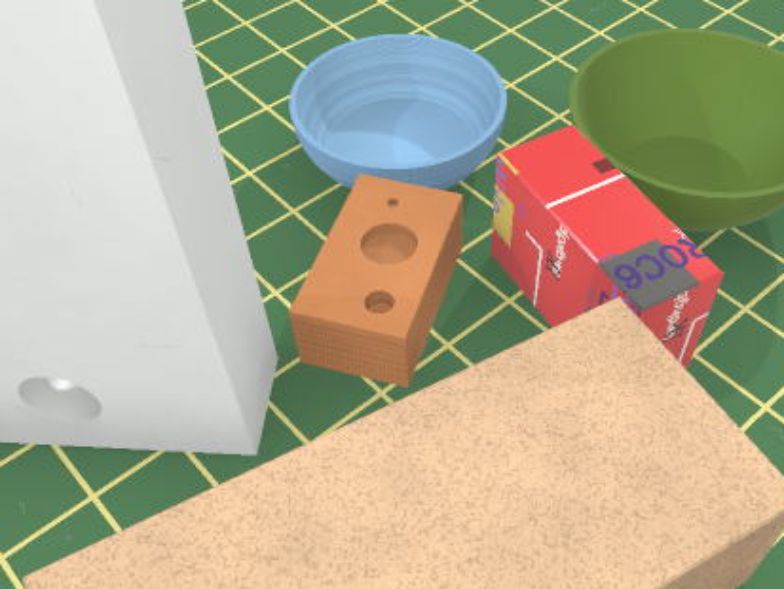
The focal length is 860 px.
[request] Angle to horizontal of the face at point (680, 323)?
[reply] Approx. 90 degrees.
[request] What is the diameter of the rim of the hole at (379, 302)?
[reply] Approx. 11mm.
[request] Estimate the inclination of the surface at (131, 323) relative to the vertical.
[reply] Approx. 0 degrees.
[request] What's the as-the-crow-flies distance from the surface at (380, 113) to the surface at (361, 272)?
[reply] Approx. 129mm.
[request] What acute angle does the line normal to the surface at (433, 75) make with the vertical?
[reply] Approx. 63 degrees.
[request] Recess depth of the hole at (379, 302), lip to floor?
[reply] Approx. 7mm.
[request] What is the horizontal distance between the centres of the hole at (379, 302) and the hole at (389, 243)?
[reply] Approx. 29mm.
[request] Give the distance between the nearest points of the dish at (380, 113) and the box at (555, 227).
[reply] Approx. 30mm.
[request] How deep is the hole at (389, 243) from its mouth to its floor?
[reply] Approx. 5mm.
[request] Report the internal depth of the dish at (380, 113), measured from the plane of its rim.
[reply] Approx. 26mm.
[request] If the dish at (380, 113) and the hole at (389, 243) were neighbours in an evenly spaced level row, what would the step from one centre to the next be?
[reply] Approx. 90mm.
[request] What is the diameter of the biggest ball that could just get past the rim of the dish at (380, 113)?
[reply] Approx. 89mm.
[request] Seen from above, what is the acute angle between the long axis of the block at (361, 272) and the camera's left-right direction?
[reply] Approx. 72 degrees.
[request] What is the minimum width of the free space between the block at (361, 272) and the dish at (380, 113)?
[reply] Approx. 5mm.
